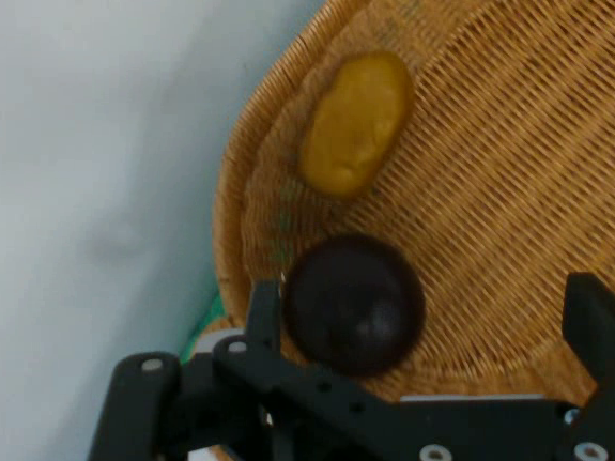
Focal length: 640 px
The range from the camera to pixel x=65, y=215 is 47.8 centimetres.
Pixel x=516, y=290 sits 37.4 centimetres from the camera.
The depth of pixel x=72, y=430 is 46.9 centimetres.
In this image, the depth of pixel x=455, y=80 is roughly 40.8 centimetres.
